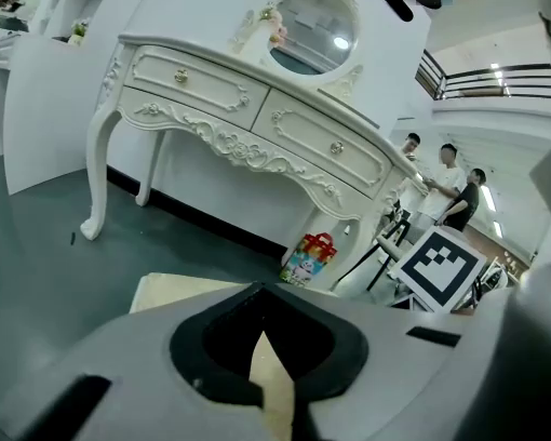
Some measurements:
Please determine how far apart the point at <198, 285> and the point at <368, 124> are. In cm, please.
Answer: The vector from the point at <198, 285> to the point at <368, 124> has a length of 46.2 centimetres.
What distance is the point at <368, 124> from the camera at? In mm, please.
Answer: The point at <368, 124> appears at a camera distance of 320 millimetres.
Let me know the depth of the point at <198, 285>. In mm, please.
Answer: The camera sees the point at <198, 285> at a depth of 182 millimetres.
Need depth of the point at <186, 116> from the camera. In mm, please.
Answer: The range from the camera to the point at <186, 116> is 300 millimetres.
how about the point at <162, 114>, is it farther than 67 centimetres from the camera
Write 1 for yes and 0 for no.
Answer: 0
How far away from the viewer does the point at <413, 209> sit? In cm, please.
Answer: From the viewpoint of this photo, the point at <413, 209> is 496.5 centimetres away.
